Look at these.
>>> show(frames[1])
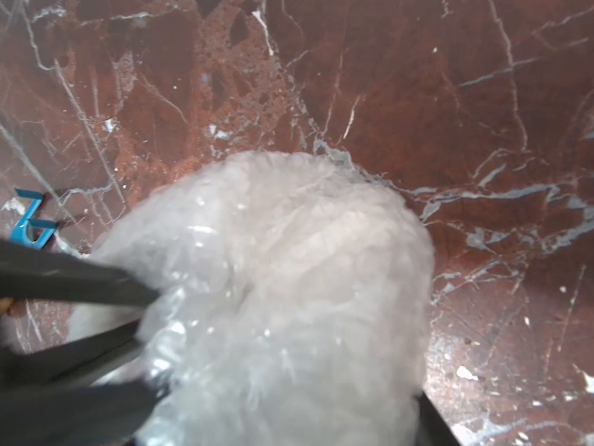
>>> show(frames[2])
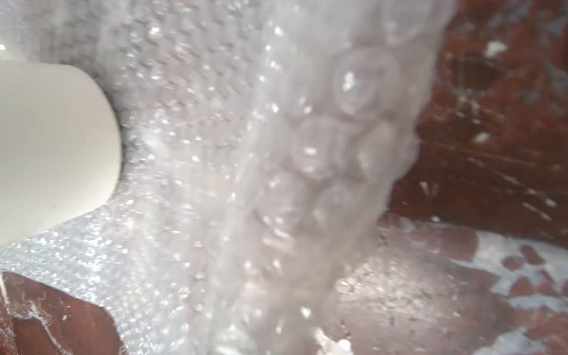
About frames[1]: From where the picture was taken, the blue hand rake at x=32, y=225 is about 31.7 centimetres away.
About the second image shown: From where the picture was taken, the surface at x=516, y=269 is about 12.8 centimetres away.
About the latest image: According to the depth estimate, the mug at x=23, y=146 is 11.5 centimetres from the camera.
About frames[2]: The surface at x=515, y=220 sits 12.4 centimetres from the camera.
